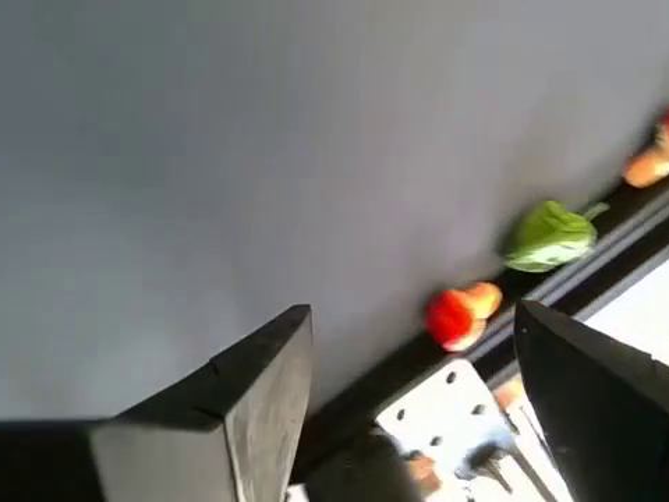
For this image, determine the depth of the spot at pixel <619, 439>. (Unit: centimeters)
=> Close to 6 centimeters.
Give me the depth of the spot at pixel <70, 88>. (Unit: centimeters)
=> I'd estimate 10 centimeters.
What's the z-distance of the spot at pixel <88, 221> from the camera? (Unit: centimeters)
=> About 12 centimeters.
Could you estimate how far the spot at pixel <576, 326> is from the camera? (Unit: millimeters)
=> About 86 millimeters from the camera.
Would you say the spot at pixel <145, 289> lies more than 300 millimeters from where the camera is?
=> No.
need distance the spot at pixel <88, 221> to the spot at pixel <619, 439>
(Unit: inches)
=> Around 5 inches, point to point.
